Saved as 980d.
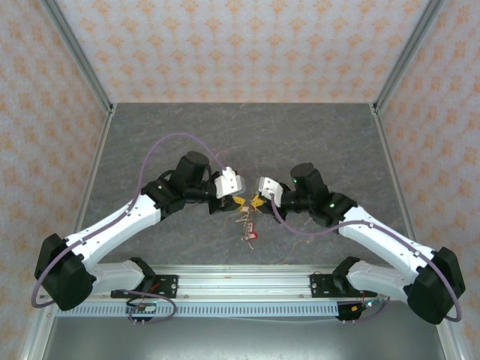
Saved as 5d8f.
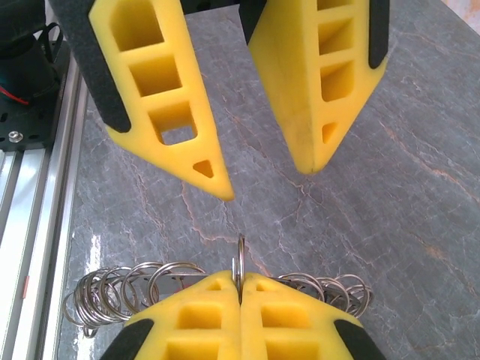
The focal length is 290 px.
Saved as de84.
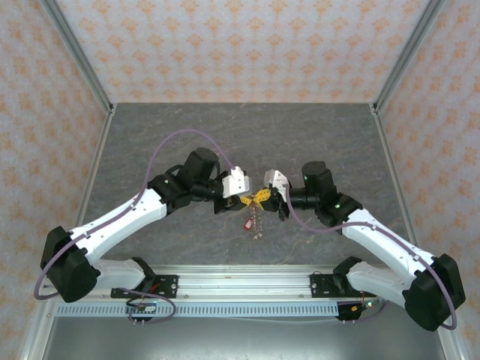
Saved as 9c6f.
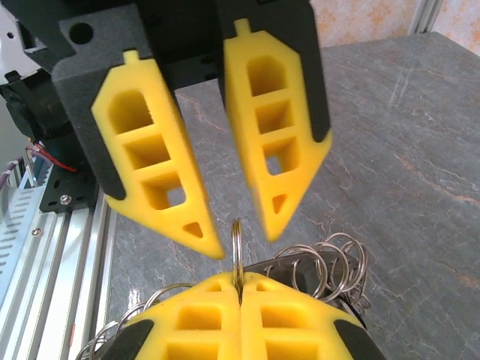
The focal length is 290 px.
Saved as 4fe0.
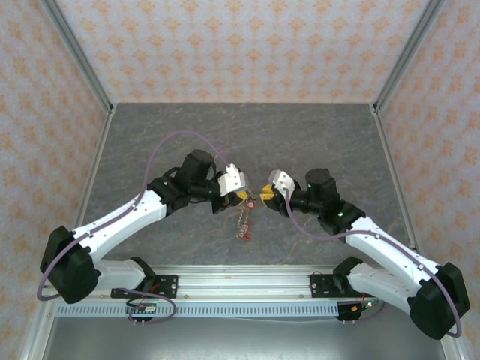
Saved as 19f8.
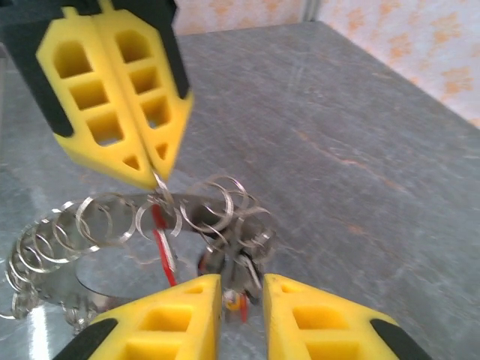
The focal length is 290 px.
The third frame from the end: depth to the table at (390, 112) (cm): 48.4
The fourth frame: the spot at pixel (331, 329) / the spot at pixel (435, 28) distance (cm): 88.3
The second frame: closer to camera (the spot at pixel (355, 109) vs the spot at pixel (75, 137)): spot at pixel (355, 109)
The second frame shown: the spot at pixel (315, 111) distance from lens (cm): 8.5
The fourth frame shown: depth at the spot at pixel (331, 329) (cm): 6.0
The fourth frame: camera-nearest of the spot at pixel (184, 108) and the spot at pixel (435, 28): spot at pixel (184, 108)
